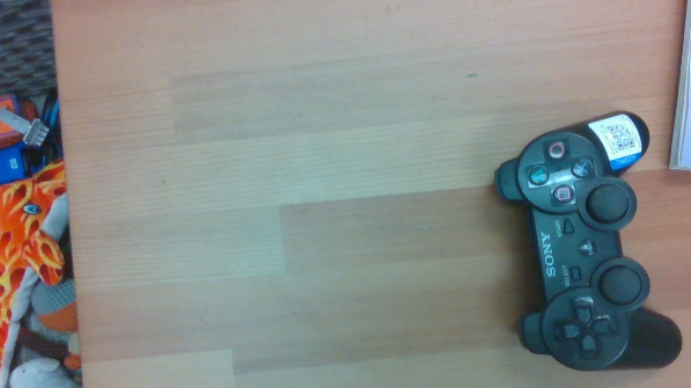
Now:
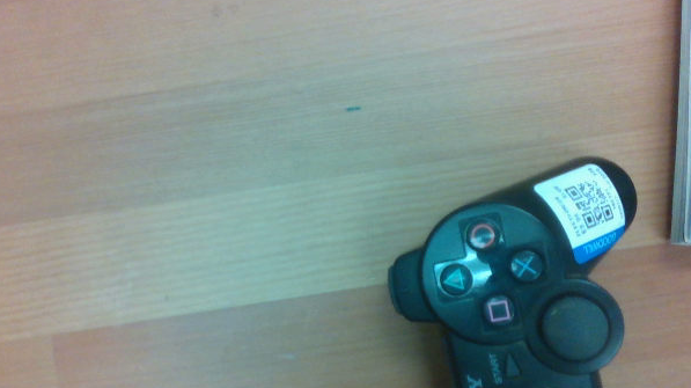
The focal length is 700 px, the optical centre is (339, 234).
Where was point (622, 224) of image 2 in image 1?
[639, 151]
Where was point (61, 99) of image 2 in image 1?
[290, 60]
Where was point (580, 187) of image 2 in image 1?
[616, 126]
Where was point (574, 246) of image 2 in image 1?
[610, 159]
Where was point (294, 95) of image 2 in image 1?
[435, 64]
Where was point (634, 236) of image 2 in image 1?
[647, 164]
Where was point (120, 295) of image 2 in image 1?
[321, 184]
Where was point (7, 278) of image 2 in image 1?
[253, 169]
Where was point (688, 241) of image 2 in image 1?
[679, 165]
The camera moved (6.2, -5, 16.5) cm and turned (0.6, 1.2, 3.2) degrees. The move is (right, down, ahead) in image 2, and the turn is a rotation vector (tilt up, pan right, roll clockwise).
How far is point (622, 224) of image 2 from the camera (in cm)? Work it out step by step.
Match in image 1: (639, 151)
Lens distortion: small
Without the rotation = (639, 151) rotated by (-0.6, -1.2, -3.2) degrees = (617, 143)
Parallax in y = 143 - 224 = -81 px
Pixels from centre = 143 - 234 = -91 px
Depth = (focal length * move down - pixels from centre * move ahead) / parallax = (700 * (-5) - (-91) * 16.5) / (-81) = (-3500 - (-1501.5)) / (-81) = -1998.5 / (-81) = 24.7 cm
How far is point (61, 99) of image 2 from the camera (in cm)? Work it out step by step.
Match in image 1: (290, 60)
Lens distortion: small
Without the rotation = (290, 60) rotated by (-0.6, -1.2, -3.2) degrees = (266, 71)
Parallax in x = 266 - 61 = 205 px
Pixels from centre = 266 - 339 = -73 px
Depth = (focal length * move right - pixels from centre * move ahead) / parallax = (700 * 6.2 - (-73) * 16.5) / 205 = (4340 - (-1204.5)) / 205 = 5544.5 / 205 = 27.0 cm
